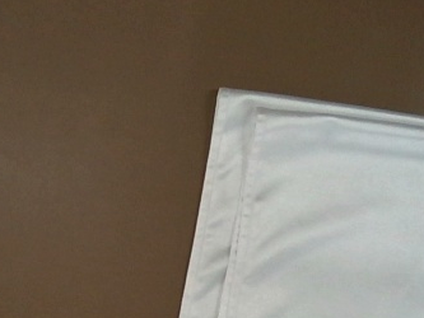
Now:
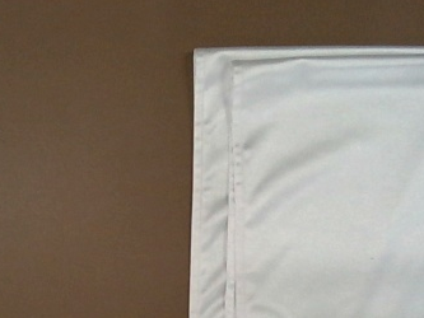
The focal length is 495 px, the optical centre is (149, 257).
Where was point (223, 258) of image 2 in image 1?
[215, 311]
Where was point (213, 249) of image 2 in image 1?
[206, 300]
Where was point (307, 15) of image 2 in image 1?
[343, 71]
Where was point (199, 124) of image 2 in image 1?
[212, 167]
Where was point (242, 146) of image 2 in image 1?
[253, 198]
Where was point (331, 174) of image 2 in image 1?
[341, 241]
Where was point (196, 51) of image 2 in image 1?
[221, 91]
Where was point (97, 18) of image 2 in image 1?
[122, 39]
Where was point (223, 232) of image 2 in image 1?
[219, 283]
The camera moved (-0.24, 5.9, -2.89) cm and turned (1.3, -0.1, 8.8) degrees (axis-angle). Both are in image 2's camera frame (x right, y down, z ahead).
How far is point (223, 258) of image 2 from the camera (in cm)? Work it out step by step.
Match in image 1: (215, 311)
Lens distortion: small
Corrected for the turn = (215, 311) rotated by (-1.3, 0.1, -8.8) degrees = (224, 312)
Shift in y = 312 - 258 = 54 px
Pixels from centre = 312 - 257 = 55 px
Depth = (focal length · move down - pixels from centre · move ahead) / shift = (495 · 5.9 - 55 · (-2.89)) / 54 = (2920.5 - (-158.95)) / 54 = 3079.45 / 54 = 57.0 cm
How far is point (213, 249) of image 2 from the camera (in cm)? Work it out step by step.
Match in image 1: (206, 300)
Lens distortion: small
Corrected for the turn = (206, 300) rotated by (-1.3, 0.1, -8.8) degrees = (214, 302)
Shift in y = 302 - 249 = 53 px
Pixels from centre = 302 - 257 = 45 px
Depth = (focal length · move down - pixels from centre · move ahead) / shift = (495 · 5.9 - 45 · (-2.89)) / 53 = (2920.5 - (-130.05)) / 53 = 3050.55 / 53 = 57.6 cm
